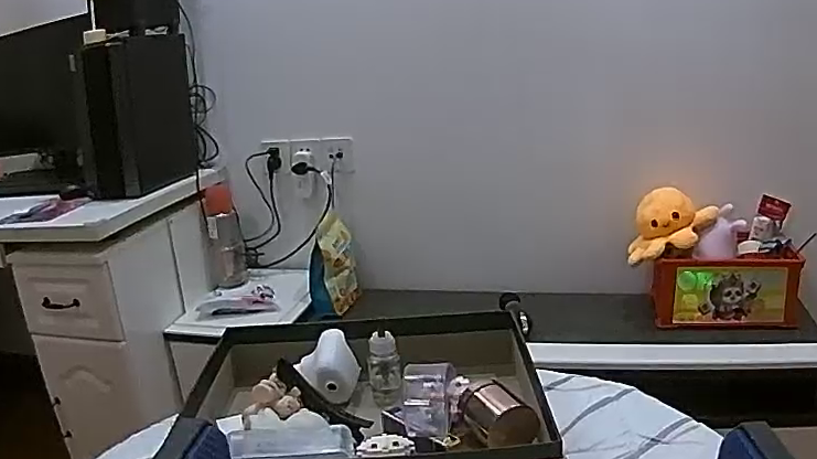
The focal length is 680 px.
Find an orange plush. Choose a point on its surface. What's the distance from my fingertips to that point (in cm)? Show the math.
Where the fingertips would meet: pixel (473, 435), depth: about 12.9 cm
Orange plush: pixel (668, 221), depth: about 140.7 cm
Forward = object depth - fingertip depth = 140.7 - 12.9 = 127.8 cm
Right of the fingertips: about 42.5 cm
Down from the fingertips: about -9.4 cm
Straight-line distance = sqrt(forward^2 + right^2 + down^2) = sqrt(127.8^2 + 42.5^2 + (-9.4)^2) = 135.0 cm
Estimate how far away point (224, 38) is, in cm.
162.0
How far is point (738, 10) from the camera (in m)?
1.411
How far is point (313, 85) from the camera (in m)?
1.622
